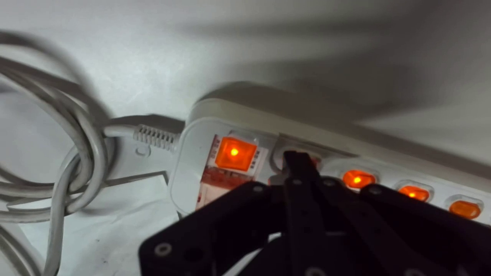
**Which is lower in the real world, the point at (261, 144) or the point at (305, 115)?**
the point at (305, 115)

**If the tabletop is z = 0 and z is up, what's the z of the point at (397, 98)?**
approx. 0.0 centimetres

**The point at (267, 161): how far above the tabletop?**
approx. 3.6 centimetres

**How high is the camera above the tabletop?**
approx. 18.7 centimetres

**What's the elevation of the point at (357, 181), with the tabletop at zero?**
approx. 3.7 centimetres

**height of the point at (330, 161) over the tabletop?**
approx. 3.6 centimetres

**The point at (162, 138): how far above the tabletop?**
approx. 1.9 centimetres

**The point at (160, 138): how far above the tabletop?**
approx. 1.9 centimetres

